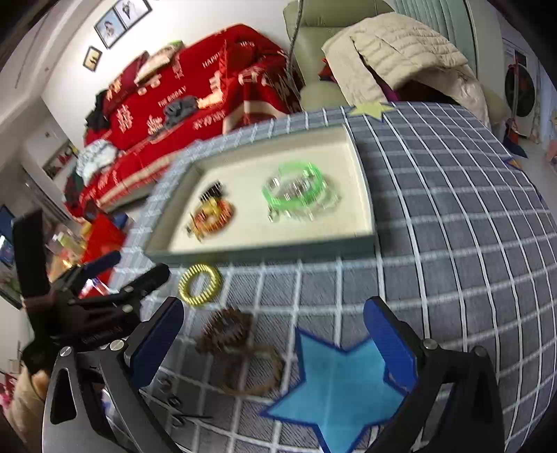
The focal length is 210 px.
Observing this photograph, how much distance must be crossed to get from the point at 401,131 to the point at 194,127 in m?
1.074

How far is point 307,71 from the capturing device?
32.77 inches

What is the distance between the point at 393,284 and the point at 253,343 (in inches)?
5.43

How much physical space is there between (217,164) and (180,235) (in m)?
0.157

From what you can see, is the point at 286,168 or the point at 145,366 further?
the point at 286,168

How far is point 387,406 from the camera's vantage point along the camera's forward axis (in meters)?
0.109

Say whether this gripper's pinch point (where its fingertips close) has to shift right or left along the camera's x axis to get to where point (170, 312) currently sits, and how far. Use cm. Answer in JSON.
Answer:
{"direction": "left", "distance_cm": 5.0}

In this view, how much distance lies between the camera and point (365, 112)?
0.350 m

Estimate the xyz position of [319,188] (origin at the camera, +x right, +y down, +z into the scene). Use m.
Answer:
(0.054, -0.057, 0.238)

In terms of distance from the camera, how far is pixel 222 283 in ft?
0.764

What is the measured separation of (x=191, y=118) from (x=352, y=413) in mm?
1418

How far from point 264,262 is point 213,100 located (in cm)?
141.1

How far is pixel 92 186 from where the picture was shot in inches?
59.67

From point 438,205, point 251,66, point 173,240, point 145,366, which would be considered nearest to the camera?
point 145,366

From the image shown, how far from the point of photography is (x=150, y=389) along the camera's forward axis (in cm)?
17.6

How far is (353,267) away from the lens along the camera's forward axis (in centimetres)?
19.2

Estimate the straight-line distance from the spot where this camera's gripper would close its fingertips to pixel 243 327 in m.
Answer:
0.078

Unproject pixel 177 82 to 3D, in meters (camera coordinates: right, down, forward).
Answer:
(-0.751, -1.227, 1.240)

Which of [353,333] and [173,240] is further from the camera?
[173,240]

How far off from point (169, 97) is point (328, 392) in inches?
76.72

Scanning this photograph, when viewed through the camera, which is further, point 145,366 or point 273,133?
point 273,133

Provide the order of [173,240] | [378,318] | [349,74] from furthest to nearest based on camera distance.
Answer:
1. [349,74]
2. [173,240]
3. [378,318]

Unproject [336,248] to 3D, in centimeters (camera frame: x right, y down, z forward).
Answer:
(5.8, 0.9, 18.8)

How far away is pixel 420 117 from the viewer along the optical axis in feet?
0.964

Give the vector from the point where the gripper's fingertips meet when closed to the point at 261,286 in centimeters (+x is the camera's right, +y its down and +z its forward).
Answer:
(-1.2, 1.2, 8.5)

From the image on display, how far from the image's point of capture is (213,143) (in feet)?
1.581

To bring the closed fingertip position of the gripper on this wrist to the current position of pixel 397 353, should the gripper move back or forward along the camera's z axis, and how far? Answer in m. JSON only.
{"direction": "back", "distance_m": 0.063}
